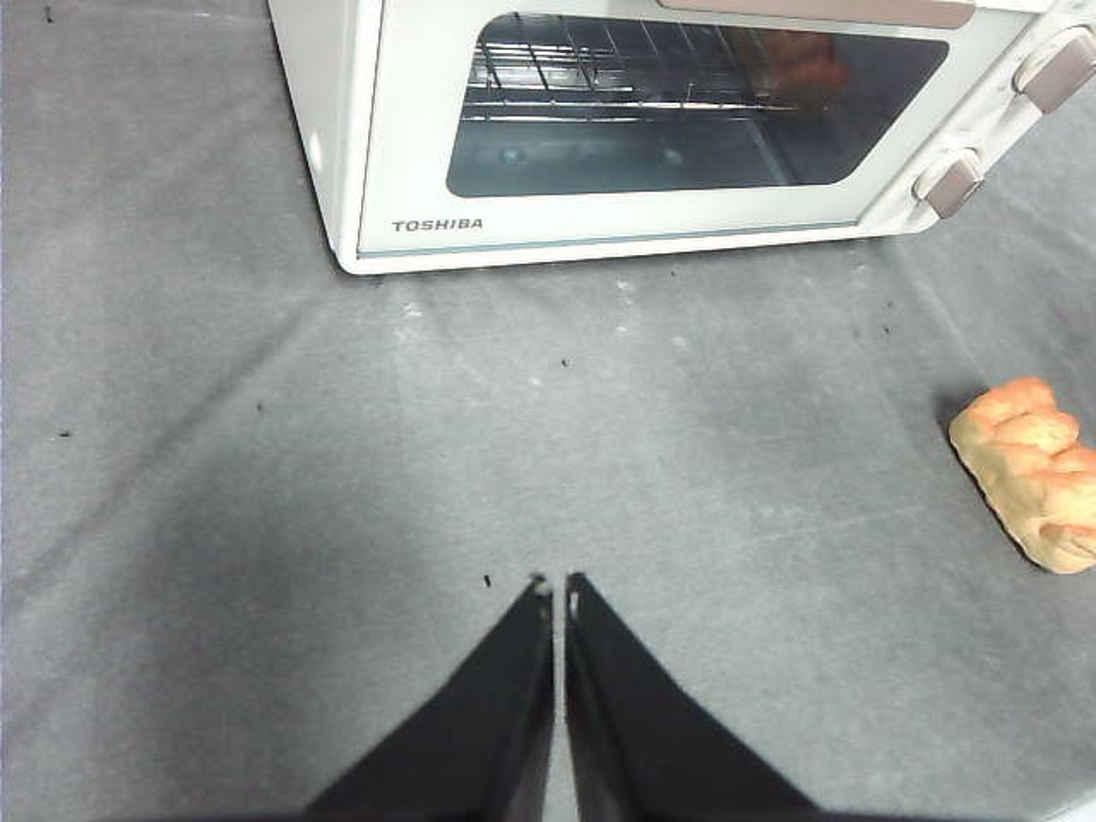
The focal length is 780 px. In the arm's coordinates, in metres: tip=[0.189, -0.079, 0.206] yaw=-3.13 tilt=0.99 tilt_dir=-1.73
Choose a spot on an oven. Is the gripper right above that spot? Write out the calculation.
Oven: pixel (435, 84)
Spot straight below the gripper: (431, 774)
Error right in the picture: about -0.033 m
Error up in the picture: about 0.192 m
Picture right, in the arm's axes = (cos(yaw), sin(yaw)) = (cos(-3.13), sin(-3.13)) = (-1.000, -0.012)
Picture up, in the arm's axes = (-sin(yaw), cos(yaw)) = (0.012, -1.000)
Move = error right * picture right + error up * picture up = -0.033 * (-1.000, -0.012) + 0.192 * (0.012, -1.000) = (0.035, -0.192) m
Goal = tip + move = (0.189, -0.079) + (0.035, -0.192) = (0.224, -0.271) m
Distance to move = sqrt(0.035^2 + (-0.192)^2) = 0.195 m
Lined up (within 0.02 m)? 0.195 >= 0.02, so no
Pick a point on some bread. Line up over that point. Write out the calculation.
Bread: pixel (1014, 440)
Spot straight below the gripper: (431, 774)
Error right in the picture: about 0.286 m
Error up in the picture: about 0.168 m
Picture right, in the arm's axes = (cos(yaw), sin(yaw)) = (cos(-3.13), sin(-3.13)) = (-1.000, -0.012)
Picture up, in the arm's axes = (-sin(yaw), cos(yaw)) = (0.012, -1.000)
Move = error right * picture right + error up * picture up = 0.286 * (-1.000, -0.012) + 0.168 * (0.012, -1.000) = (-0.284, -0.171) m
Goal = tip + move = (0.189, -0.079) + (-0.284, -0.171) = (-0.095, -0.250) m
Distance to move = sqrt((-0.284)^2 + (-0.171)^2) = 0.332 m
Already lined up (within 0.02 m)? 0.332 >= 0.02, so no
